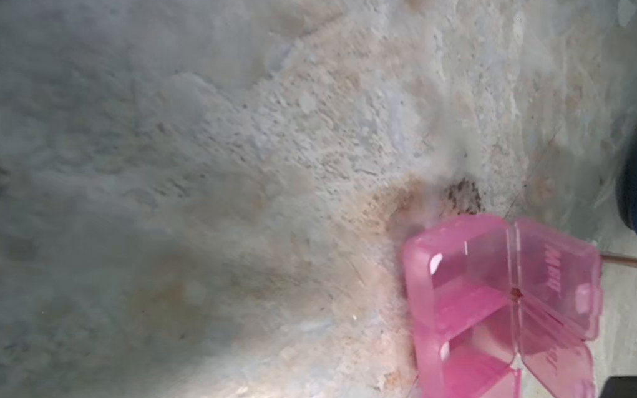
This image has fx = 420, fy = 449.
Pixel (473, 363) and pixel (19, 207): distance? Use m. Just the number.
0.139
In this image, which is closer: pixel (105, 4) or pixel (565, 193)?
pixel (105, 4)
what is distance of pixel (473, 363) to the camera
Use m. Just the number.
0.148
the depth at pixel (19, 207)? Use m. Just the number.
0.098
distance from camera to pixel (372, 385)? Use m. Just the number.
0.144
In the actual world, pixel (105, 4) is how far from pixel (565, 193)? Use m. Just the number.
0.186
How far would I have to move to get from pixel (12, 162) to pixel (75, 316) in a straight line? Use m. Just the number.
0.032
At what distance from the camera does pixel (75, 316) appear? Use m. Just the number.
0.104
